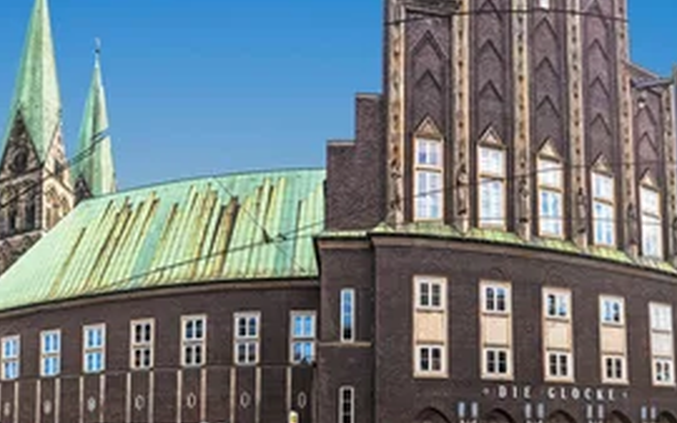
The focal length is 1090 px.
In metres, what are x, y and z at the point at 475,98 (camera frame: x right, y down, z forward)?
(5.77, -4.76, 45.89)

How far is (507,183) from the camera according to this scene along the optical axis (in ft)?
151

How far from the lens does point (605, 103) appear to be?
5090 centimetres

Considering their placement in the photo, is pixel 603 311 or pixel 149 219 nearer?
pixel 603 311

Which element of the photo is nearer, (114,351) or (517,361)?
(517,361)

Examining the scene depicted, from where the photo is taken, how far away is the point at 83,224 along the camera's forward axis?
63097mm

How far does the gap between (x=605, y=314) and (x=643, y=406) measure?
4647 millimetres

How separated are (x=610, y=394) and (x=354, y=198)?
14316mm

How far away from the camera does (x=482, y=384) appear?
143ft

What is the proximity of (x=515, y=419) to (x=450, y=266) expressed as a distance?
6.73m

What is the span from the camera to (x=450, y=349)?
43088mm

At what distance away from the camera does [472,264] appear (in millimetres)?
44138

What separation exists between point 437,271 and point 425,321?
207cm

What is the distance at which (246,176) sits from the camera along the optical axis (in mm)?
58609

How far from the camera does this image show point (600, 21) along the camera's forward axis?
51.4 metres

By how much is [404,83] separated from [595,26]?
39.8ft

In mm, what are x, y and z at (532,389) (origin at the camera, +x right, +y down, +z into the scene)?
(7953, 7281, 44776)

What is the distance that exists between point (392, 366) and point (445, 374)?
2.32m

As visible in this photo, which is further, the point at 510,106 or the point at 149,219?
the point at 149,219

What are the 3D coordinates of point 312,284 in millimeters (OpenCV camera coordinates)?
(-1204, 3331, 50088)

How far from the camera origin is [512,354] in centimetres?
4465
